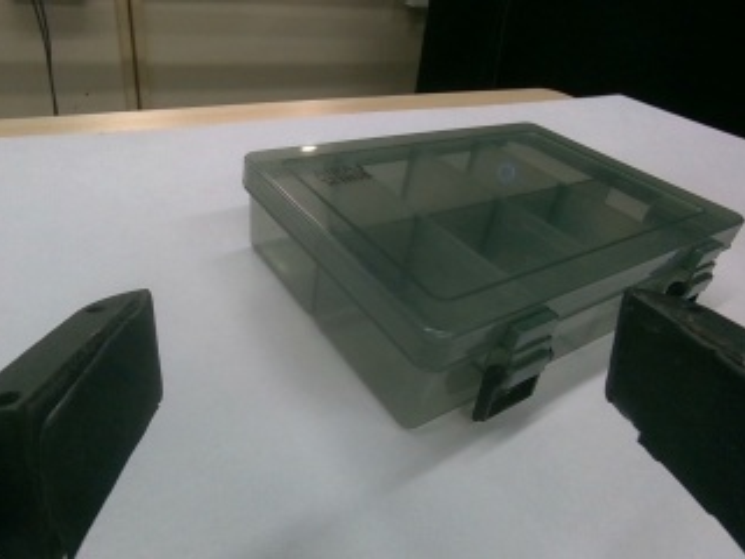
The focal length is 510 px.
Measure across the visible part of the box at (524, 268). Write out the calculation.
Real size ≈ 19.2 cm
Opposite edges: (291, 293), (724, 247)
Apparent size = sqrt((724 - 291)^2 + (293 - 247)^2) = 435 px
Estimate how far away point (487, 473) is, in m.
0.16
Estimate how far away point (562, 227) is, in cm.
26.4
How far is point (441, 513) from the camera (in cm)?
14.9
